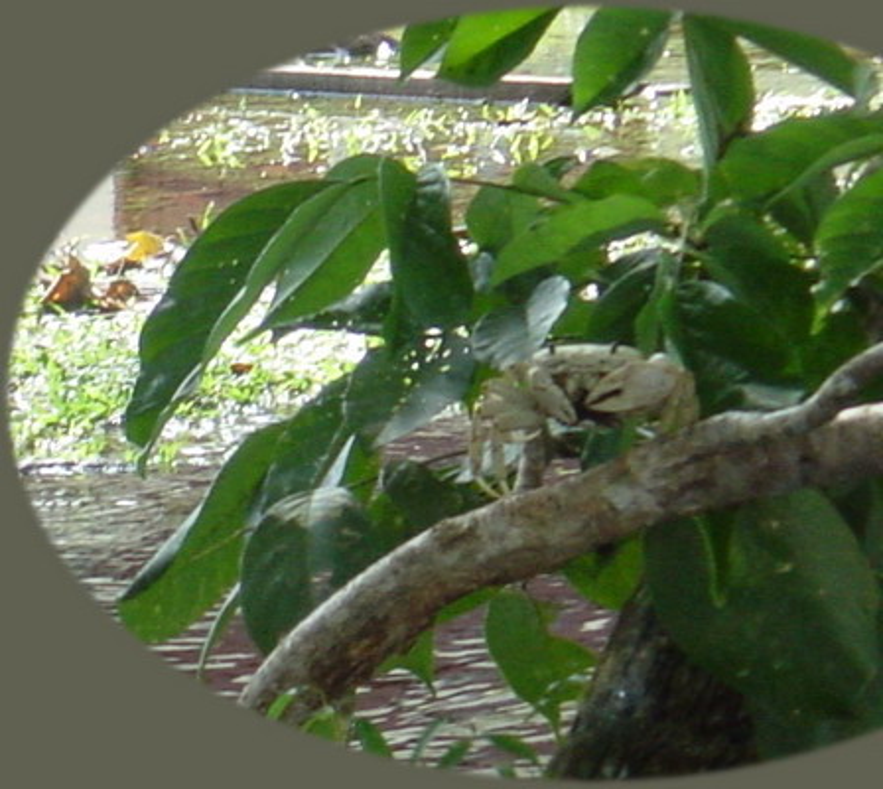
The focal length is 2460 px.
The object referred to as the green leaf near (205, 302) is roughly 15 cm long.
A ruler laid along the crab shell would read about 10 cm.
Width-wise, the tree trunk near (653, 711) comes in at 9 cm.
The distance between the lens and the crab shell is 115 cm.
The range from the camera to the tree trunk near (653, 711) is 124 cm.
